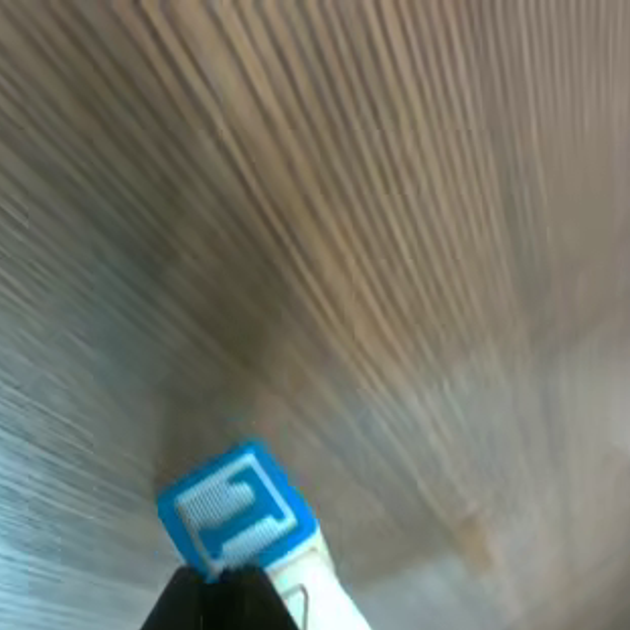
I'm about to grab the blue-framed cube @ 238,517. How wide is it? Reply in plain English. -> The estimated width of the blue-framed cube @ 238,517 is 2.9 cm.
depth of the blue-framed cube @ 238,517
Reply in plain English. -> The z-distance from the camera to the blue-framed cube @ 238,517 is 14.8 cm.
